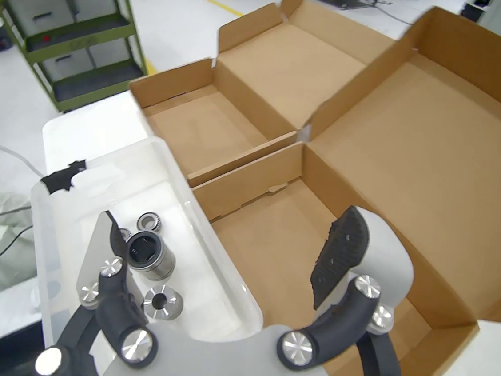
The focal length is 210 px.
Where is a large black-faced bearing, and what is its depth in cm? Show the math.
Position in the image: (150, 258)
Opposite edges: (136, 270), (164, 243)
Size in pixels = √((164 − 136)² + (270 − 243)²) = 39 px
Actual size ≈ 4.5 cm
Distance from the camera = focal length × actual size / size in pixels = 210 × 4.5 / 39 = 24.2 cm
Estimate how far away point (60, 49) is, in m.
1.128
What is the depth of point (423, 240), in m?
0.237
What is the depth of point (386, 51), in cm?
26.4
